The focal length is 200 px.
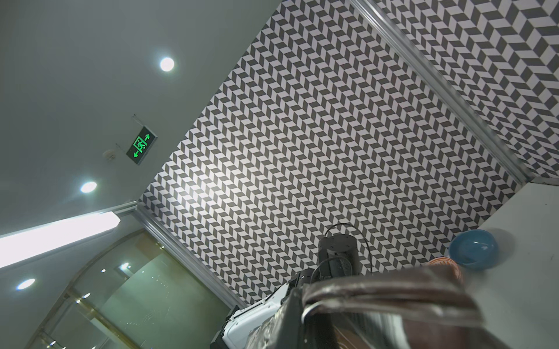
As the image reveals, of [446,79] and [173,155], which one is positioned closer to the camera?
[446,79]

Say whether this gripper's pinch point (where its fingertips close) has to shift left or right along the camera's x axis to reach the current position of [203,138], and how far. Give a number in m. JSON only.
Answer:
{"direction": "left", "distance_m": 0.317}

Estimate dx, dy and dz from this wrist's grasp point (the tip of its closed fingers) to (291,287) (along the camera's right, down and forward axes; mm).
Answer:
(-5, 145, 293)

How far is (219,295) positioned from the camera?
0.727 metres

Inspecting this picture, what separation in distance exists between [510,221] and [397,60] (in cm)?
53.4

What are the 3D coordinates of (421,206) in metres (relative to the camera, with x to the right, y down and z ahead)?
(0.426, 0.076, 0.651)

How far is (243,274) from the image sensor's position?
0.734 m

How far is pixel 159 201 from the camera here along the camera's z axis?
729 mm

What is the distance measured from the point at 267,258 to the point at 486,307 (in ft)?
1.970

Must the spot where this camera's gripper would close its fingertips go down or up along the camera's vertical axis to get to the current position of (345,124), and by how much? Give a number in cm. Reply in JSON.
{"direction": "up", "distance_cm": 22.6}

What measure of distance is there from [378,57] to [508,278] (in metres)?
0.636

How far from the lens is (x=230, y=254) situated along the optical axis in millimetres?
730

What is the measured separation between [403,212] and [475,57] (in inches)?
16.69

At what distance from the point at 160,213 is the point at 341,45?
2.746 feet

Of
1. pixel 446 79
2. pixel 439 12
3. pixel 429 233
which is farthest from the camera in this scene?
pixel 429 233

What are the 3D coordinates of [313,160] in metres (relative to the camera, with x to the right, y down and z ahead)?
(0.070, -0.070, 0.661)

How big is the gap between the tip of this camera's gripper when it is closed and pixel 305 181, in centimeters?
58.0

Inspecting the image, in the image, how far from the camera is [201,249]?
73.7cm

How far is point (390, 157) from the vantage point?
640 mm

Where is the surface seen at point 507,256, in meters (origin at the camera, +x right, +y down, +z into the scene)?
(0.532, 0.173, 0.483)

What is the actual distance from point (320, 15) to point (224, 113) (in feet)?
1.378

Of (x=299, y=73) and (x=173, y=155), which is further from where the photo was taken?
(x=173, y=155)

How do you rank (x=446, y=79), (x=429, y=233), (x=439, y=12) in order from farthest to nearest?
(x=429, y=233), (x=446, y=79), (x=439, y=12)

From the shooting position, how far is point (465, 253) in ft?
1.854

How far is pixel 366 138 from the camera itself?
2.092ft

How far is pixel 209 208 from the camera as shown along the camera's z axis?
0.714 meters

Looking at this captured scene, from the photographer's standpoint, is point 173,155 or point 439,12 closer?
point 439,12
